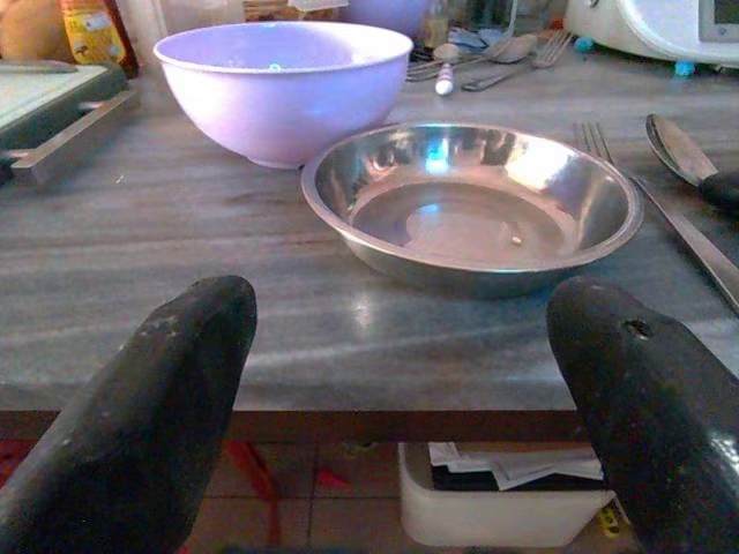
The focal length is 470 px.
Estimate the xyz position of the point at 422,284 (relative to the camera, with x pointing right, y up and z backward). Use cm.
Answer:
(1.8, -0.3, -17.9)

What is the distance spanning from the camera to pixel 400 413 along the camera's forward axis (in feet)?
0.51

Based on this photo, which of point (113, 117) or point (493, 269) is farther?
point (113, 117)

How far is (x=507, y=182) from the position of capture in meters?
0.25

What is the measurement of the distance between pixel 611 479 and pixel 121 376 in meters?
0.08

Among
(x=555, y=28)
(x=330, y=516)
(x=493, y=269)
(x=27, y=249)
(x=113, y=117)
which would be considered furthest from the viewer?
(x=330, y=516)

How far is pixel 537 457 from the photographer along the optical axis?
633 mm

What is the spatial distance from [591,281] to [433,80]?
0.40 m

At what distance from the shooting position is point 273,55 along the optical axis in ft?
1.10

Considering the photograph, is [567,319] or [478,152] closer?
[567,319]

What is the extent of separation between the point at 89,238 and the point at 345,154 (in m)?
0.13

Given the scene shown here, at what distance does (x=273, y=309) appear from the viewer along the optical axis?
182 mm

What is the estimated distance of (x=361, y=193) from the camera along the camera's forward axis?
0.783 feet

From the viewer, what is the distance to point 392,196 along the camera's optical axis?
0.24m

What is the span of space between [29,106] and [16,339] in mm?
222

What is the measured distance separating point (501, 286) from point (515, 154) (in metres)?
0.11

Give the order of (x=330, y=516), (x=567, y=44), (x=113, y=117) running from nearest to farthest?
(x=113, y=117), (x=567, y=44), (x=330, y=516)

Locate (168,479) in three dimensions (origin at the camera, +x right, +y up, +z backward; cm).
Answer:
(-2.8, -2.8, -6.4)

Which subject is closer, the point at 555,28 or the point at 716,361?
the point at 716,361

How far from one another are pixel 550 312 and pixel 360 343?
82mm

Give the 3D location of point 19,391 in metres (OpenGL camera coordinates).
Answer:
(-0.116, -0.037, -0.153)

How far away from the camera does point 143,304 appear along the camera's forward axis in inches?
7.29

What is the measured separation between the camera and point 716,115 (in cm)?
38.4
